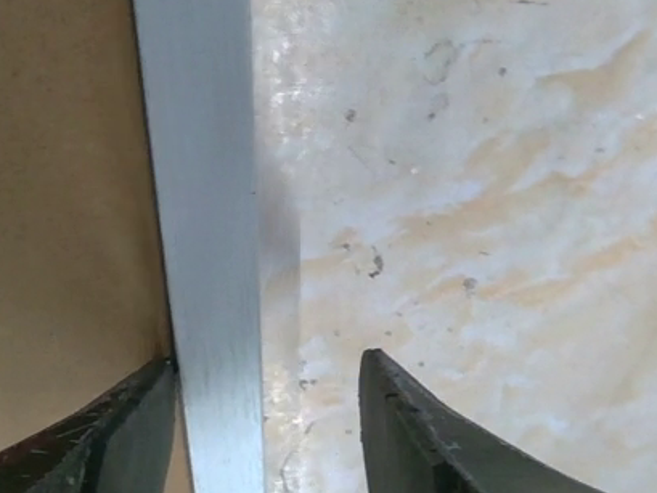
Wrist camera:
Question: How much distance separates the camera from pixel x=164, y=320?
Answer: ~14.1cm

Question: how far is it pixel x=214, y=468 to pixel x=331, y=291
Answer: ~5.2cm

Question: Check whether the distance from the camera to pixel x=143, y=224 exceeds 5.9cm. Yes or no?
Answer: yes

